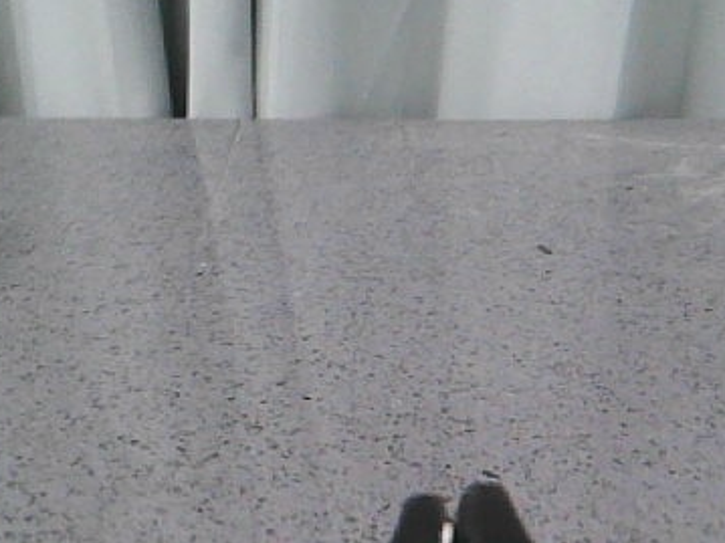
As for the point at (477, 204) and the point at (297, 426), the farther away is the point at (477, 204).
A straight line from the point at (477, 204) to the point at (556, 43) would be 16 centimeters long.
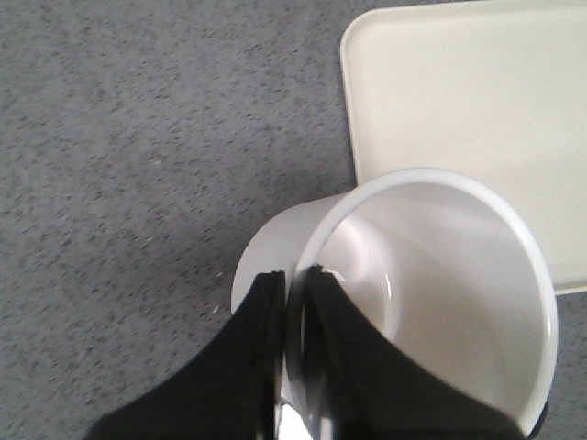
A straight line from the point at (352, 345) to the grey bench @ (138, 165) would be 26 centimeters long.
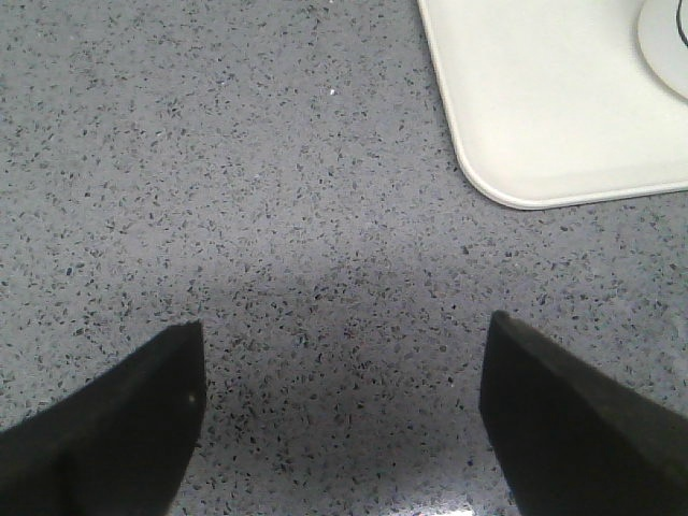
A straight line from the plate @ (538, 106) to the mug @ (668, 32) would be 10 centimeters long.
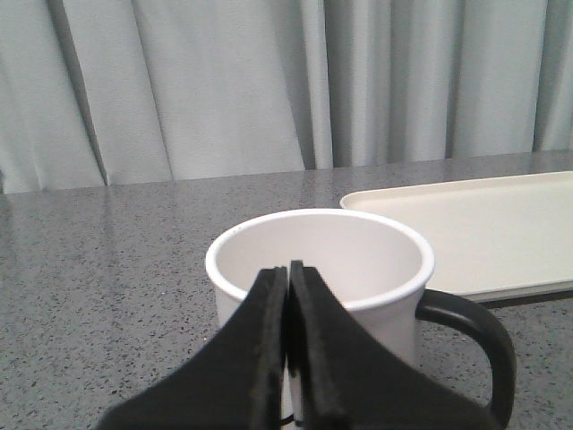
A straight line from the point at (19, 345) to the plate @ (466, 237) would be 35 centimeters long.
